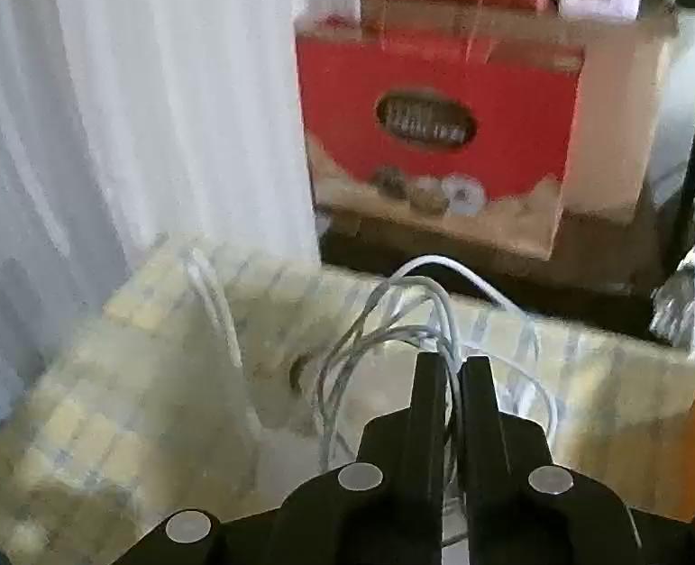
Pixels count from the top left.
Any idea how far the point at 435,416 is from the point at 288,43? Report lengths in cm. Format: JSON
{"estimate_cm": 45.9}
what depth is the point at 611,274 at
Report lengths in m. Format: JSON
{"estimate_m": 0.602}
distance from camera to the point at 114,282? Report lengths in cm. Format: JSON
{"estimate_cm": 48.1}
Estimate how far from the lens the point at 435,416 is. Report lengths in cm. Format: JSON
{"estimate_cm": 10.1}
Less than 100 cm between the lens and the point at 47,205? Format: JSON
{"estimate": true}
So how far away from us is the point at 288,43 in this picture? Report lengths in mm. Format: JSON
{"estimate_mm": 482}
